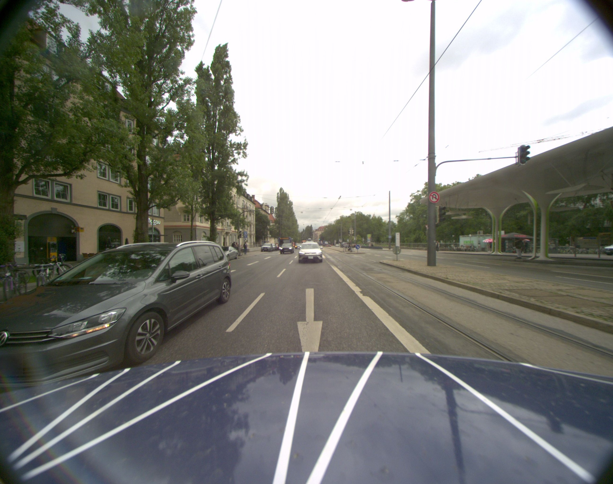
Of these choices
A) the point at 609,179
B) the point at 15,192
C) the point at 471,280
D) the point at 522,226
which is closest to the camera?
the point at 471,280

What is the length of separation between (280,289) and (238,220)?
70.7 ft

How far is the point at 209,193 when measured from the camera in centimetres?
2749

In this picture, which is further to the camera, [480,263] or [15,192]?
[480,263]

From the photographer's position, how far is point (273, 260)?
800 inches

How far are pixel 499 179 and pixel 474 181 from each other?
1.64 metres

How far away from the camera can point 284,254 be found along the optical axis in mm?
28821

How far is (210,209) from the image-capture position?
91.9ft

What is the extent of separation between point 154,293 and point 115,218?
26.6 meters

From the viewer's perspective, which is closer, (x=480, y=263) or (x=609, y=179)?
(x=480, y=263)

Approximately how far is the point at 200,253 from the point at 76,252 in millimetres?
23048

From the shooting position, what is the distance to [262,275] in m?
11.0

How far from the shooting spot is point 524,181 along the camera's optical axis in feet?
52.8

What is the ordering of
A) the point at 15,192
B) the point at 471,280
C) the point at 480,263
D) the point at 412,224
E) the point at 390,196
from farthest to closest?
1. the point at 412,224
2. the point at 390,196
3. the point at 480,263
4. the point at 15,192
5. the point at 471,280

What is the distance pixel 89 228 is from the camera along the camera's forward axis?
787 inches

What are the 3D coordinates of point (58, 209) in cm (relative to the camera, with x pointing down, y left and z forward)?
(-281, 2033, 1756)

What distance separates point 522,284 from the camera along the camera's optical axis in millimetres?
6950

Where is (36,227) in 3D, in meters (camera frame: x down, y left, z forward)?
(-1.25, 20.41, 16.18)

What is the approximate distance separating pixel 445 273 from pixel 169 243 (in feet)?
141

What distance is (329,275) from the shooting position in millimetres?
10667

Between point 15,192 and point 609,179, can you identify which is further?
point 609,179

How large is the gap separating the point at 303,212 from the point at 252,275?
4380 centimetres

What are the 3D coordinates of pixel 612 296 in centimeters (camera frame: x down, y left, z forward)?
(131, -762, 538)
